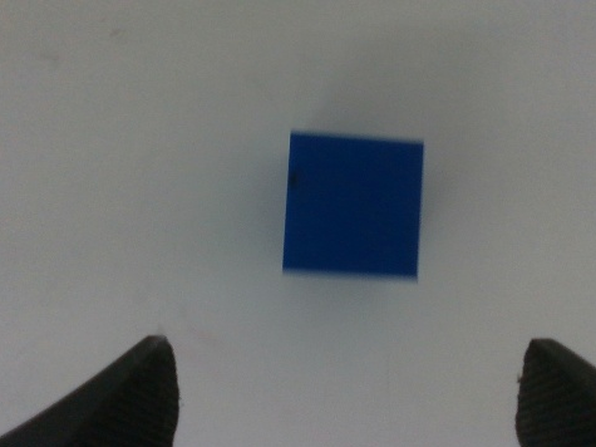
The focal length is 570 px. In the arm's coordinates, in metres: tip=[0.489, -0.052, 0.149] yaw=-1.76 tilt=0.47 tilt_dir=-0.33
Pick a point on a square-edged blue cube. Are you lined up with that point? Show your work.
Square-edged blue cube: at (353, 202)
Going straight down, the gripper lands at: (310, 336)
Gap right in the picture ≈ 0.013 m
Gap up in the picture ≈ 0.051 m
Picture right, in the arm's axes = (cos(yaw), sin(yaw)) = (cos(-1.76), sin(-1.76)) = (-0.188, -0.982)
Picture up, in the arm's axes = (-sin(yaw), cos(yaw)) = (0.982, -0.188)
Move = gap right · picture right + gap up · picture up = 0.013 · (-0.188, -0.982) + 0.051 · (0.982, -0.188) = (0.048, -0.022) m
Goal = tip + move = (0.489, -0.052) + (0.048, -0.022) = (0.537, -0.074) m
Length of the move = √(0.048² + (-0.022)²) = 0.053 m
Lined up (within 0.02 m)? 0.053 ≥ 0.02, so no
